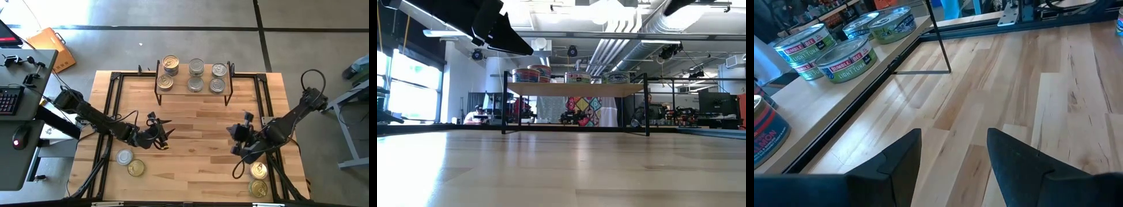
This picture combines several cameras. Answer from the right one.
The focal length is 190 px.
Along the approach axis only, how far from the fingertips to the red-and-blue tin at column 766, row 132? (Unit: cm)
6.5 cm forward.

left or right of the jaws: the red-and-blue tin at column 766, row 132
Left, I think.

